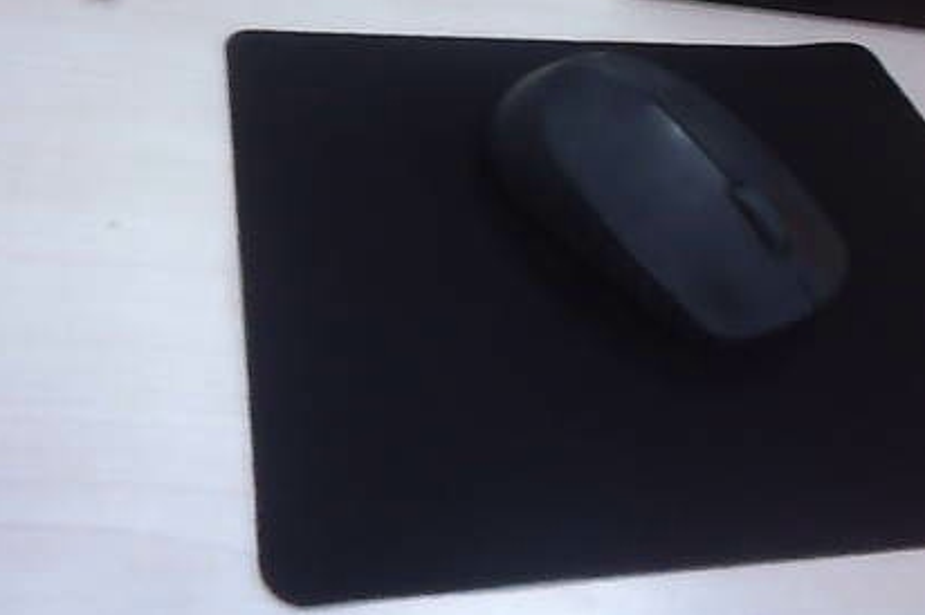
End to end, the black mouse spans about 9.3 cm.
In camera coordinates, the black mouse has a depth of 24.4 cm.
